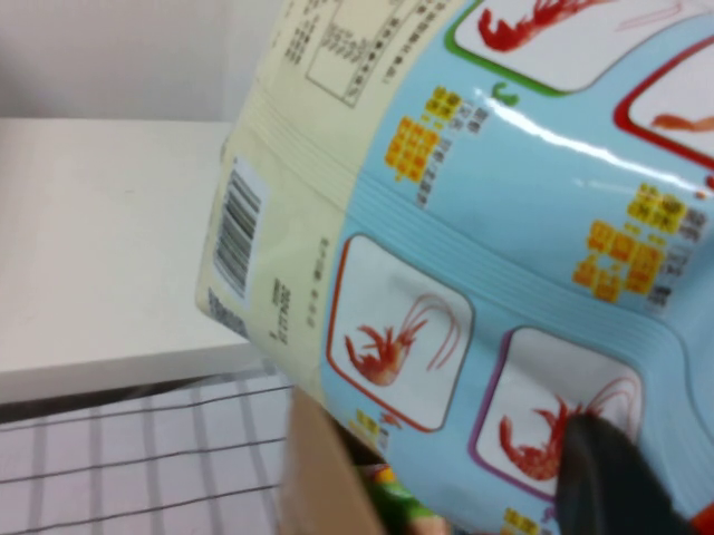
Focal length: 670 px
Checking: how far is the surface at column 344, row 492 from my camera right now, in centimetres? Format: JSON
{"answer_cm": 33.4}
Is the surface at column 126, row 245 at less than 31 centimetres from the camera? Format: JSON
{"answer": false}
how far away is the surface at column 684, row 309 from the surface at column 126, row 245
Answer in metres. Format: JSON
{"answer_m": 0.685}
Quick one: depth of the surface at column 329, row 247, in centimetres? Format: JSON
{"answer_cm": 15.8}
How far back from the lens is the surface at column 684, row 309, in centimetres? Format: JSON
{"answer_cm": 11.6}
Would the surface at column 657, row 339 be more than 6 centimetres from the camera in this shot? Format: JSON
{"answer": true}
